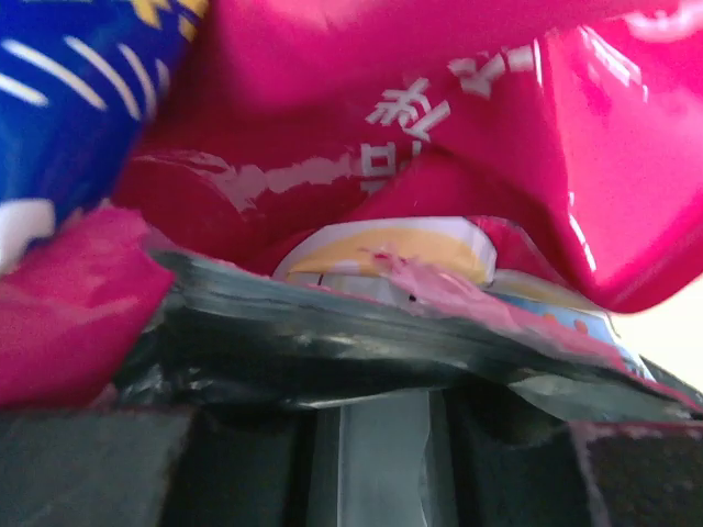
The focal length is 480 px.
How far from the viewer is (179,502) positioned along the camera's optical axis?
3.7cm

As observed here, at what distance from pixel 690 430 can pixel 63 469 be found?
0.042m

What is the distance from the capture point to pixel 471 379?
0.081 metres

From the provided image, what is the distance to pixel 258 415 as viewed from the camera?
0.250 feet

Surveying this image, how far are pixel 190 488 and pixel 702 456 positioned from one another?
0.038 metres

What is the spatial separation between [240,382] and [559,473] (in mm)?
57

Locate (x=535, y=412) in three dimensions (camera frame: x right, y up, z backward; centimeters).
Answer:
(3.0, -2.4, -7.4)

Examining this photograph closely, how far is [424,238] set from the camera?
0.398 feet

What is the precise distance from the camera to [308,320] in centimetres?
7.8

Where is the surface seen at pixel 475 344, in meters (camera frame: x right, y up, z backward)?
(0.021, -0.013, -0.078)

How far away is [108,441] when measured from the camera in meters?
0.033

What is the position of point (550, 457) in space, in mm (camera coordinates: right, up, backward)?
(17, -16, -39)

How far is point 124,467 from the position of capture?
0.106 ft

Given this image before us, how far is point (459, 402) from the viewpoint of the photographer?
0.081 m

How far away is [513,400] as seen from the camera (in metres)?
0.080
